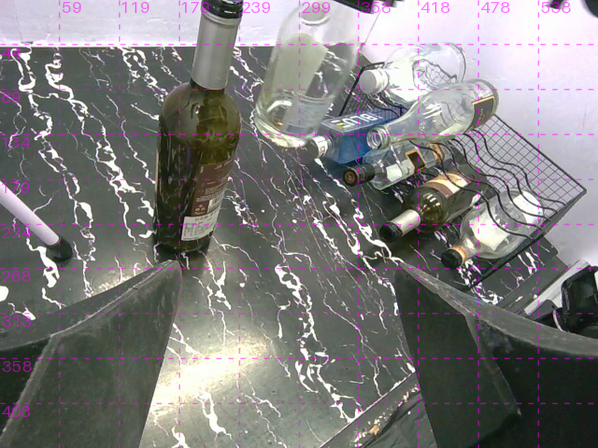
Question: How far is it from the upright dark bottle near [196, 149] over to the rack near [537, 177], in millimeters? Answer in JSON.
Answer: {"result_mm": 732}

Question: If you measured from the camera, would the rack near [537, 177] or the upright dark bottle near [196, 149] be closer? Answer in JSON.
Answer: {"result": "upright dark bottle"}

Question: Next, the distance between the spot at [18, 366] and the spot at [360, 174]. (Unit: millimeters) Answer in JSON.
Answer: {"result_mm": 516}

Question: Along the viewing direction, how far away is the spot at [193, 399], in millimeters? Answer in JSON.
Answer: {"result_mm": 361}

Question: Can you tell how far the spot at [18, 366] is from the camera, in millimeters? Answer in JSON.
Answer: {"result_mm": 60}

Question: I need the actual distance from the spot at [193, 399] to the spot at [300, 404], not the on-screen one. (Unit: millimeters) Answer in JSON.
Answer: {"result_mm": 113}

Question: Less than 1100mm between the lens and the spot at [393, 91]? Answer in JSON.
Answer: {"result": true}

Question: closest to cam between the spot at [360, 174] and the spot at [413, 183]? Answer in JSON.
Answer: {"result": "spot at [360, 174]"}

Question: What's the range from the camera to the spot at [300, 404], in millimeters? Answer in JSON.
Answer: {"result_mm": 392}

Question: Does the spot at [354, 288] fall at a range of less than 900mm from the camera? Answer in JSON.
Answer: {"result": true}

